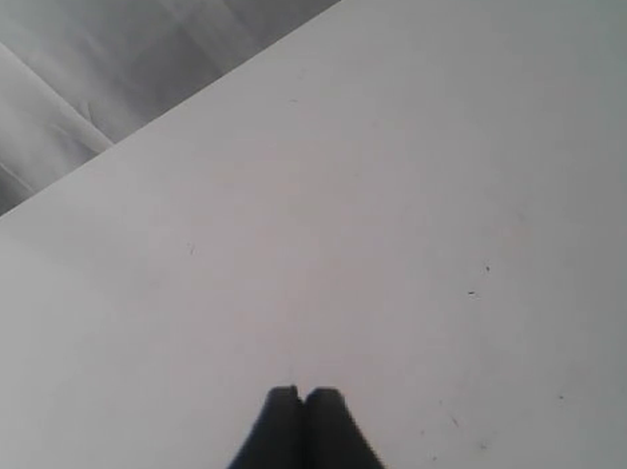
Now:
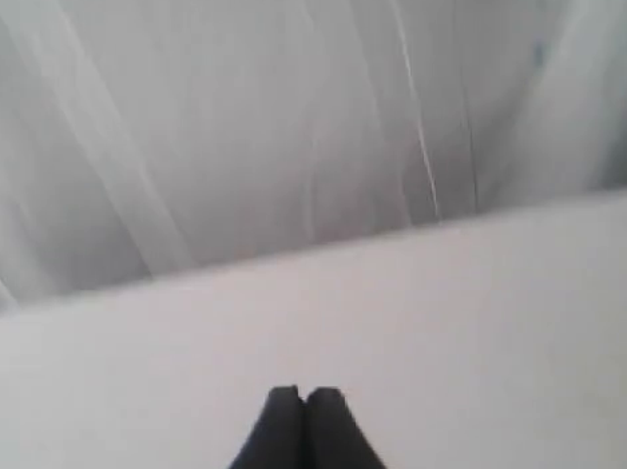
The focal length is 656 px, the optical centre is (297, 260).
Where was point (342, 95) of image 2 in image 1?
out of view
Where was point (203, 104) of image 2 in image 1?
out of view
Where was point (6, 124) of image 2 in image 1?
out of view
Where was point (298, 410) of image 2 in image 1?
on the gripper
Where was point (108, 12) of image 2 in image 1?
out of view
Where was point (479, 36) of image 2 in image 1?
out of view
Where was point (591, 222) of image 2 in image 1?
out of view
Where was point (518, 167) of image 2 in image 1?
out of view
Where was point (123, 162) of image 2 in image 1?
out of view
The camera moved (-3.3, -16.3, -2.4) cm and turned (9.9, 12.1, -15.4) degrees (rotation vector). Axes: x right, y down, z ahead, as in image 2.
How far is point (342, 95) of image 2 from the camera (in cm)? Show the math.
Match in image 1: out of view, so can't triangulate
Depth ≈ 70.1 cm
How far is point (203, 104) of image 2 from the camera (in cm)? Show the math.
Match in image 1: out of view, so can't triangulate
Depth ≈ 69.4 cm
